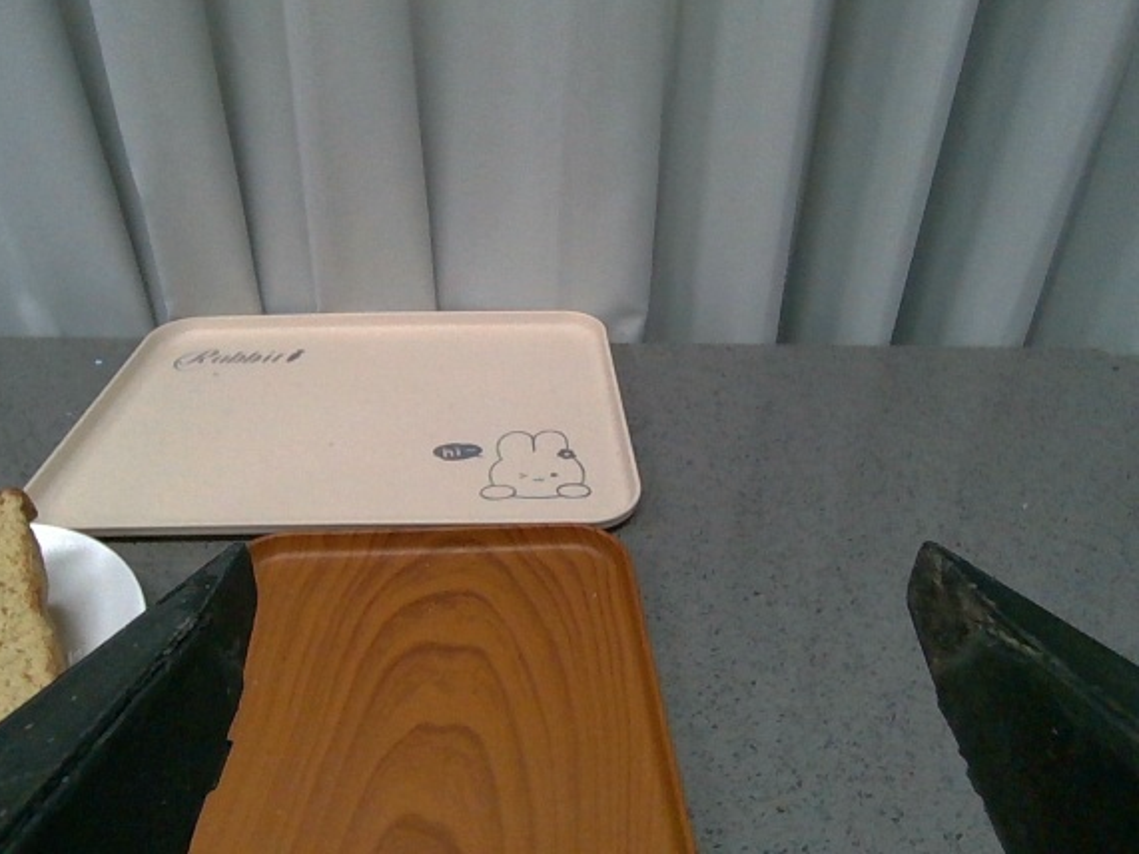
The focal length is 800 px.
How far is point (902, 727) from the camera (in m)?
0.350
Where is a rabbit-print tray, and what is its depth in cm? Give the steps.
Pixel: (246, 424)
Edge pixels: (73, 429), (623, 416)
Apparent size = √((623 − 73)² + (429 − 416)²) = 550 px
Physical size ≈ 37.6 cm
Depth = focal length × physical size ÷ apparent size = 800 × 37.6 ÷ 550 = 54.7 cm
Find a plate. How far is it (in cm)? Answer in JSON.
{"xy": [94, 593], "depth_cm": 38.8}
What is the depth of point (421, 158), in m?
0.600
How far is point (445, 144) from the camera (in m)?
0.596
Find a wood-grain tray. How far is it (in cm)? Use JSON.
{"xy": [453, 693], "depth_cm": 36.6}
